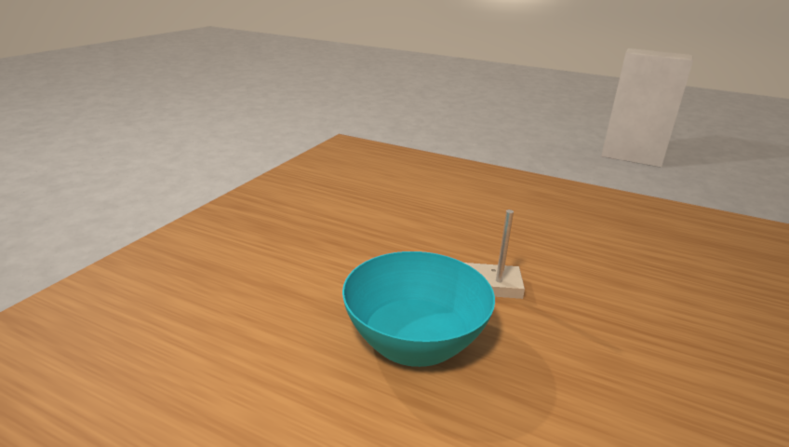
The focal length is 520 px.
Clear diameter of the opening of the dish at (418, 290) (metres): 0.10 meters
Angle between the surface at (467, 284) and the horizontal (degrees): 67°
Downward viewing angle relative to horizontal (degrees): 28°
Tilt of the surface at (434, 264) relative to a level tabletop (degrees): 73°
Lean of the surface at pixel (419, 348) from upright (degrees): 17°
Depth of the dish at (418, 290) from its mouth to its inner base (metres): 0.03 meters
